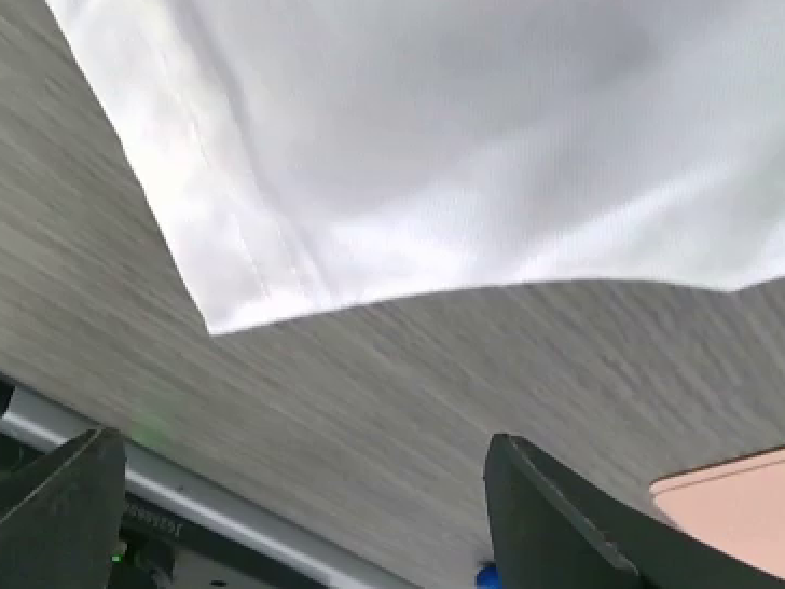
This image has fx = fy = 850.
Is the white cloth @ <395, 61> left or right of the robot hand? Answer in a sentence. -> Compared with the jaws, the white cloth @ <395, 61> is off to the right.
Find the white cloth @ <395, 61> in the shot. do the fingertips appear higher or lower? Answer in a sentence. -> The fingertips are lower in the shot.
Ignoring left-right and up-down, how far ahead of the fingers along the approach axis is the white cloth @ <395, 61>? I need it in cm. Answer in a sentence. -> The white cloth @ <395, 61> lies ahead of the gripper tips, along the gripper axis, by 3.0cm.
